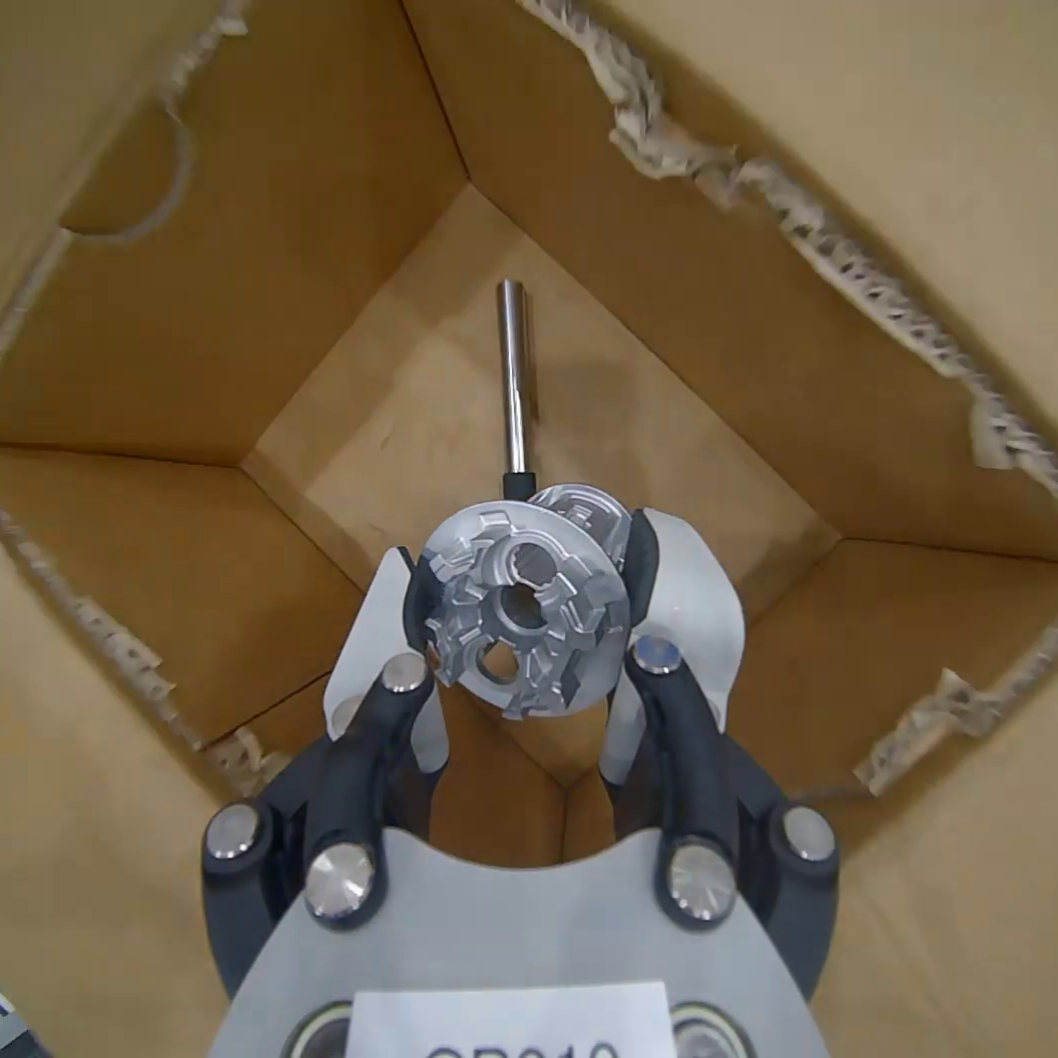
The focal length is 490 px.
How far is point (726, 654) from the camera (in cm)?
8.8
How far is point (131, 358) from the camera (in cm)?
19.4
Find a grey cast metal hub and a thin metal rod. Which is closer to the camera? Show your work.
Grey cast metal hub: at (528, 578), depth: about 11.1 cm
Thin metal rod: at (510, 296), depth: about 26.5 cm
Depths: 11.1 < 26.5
Answer: grey cast metal hub
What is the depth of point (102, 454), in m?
0.217
